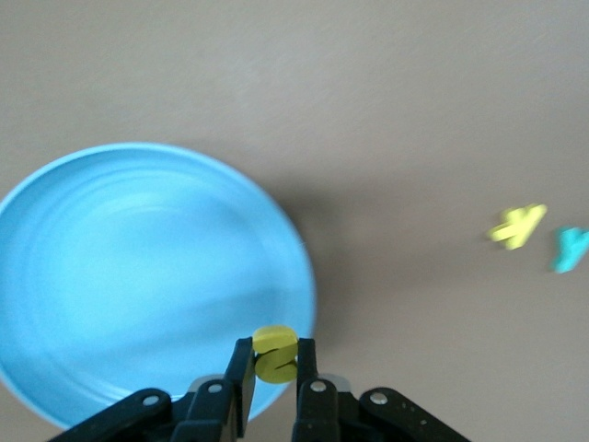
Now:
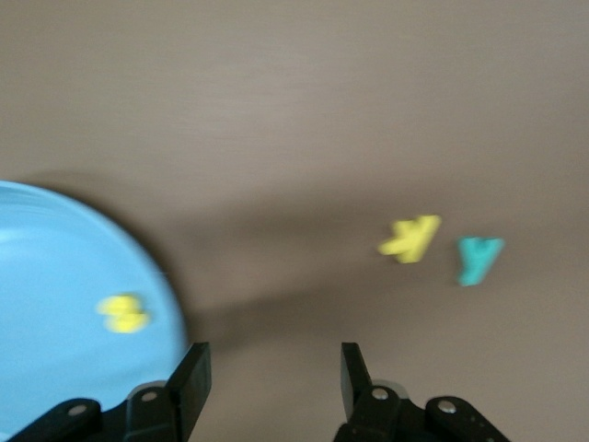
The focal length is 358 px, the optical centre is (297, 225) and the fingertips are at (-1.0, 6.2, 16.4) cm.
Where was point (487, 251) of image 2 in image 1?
[583, 241]
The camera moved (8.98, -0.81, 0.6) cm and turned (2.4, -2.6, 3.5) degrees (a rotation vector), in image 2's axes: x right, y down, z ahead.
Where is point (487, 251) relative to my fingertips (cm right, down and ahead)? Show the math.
Match in image 1: (583, 241)
Lens distortion: small
Corrected for the turn = (583, 241) rotated by (-2.4, 2.6, -3.5) degrees = (612, 238)
Shift in x = 612 − 487 = 125 px
Pixels from centre = 612 − 297 = 315 px
Depth = (focal length × move right − pixels from centre × move ahead) ÷ shift = (358 × 8.98 − 315 × 0.6) ÷ 125 = (3214.84 − 189) ÷ 125 = 3025.84 ÷ 125 = 24.2 cm
Right of the camera = (x − centre x) × depth ÷ focal length = (487 − 297) × 24.2 ÷ 358 = 12.8 cm
Down from the camera = (y − centre y) × depth ÷ focal length = (251 − 225) × 24.2 ÷ 358 = 1.8 cm
From the fingertips = (right, down, depth) − fingertips = (12.8, 1.8, 24.2) − (-1.0, 6.2, 16.4) = (13.8, -4.4, 7.8) cm
Is that point where the fingertips would close? no
